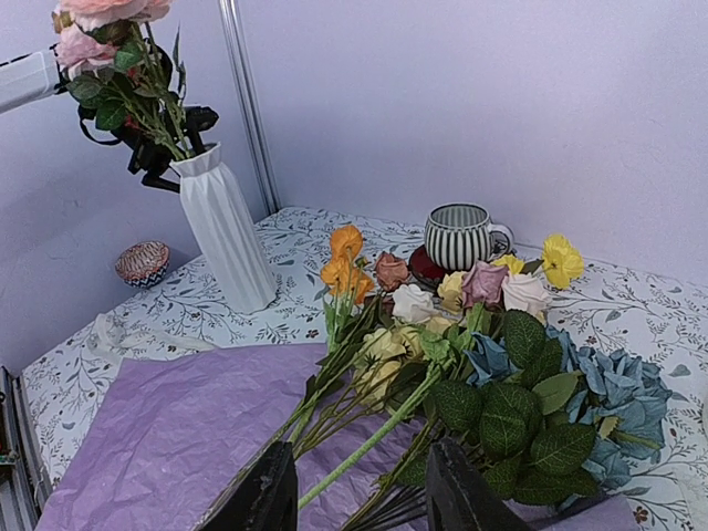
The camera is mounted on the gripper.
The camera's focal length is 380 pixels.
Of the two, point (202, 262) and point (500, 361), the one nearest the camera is point (500, 361).
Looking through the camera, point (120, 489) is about 282 millimeters away.
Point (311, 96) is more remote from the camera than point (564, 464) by 502 millimeters.
